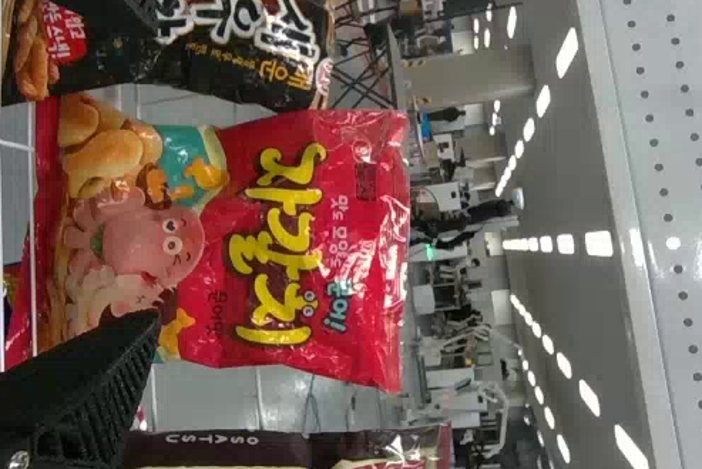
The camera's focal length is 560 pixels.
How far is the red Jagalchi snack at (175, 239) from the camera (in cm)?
33.5
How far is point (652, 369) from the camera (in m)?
0.34
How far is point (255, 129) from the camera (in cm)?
36.1
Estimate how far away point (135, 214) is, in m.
0.31
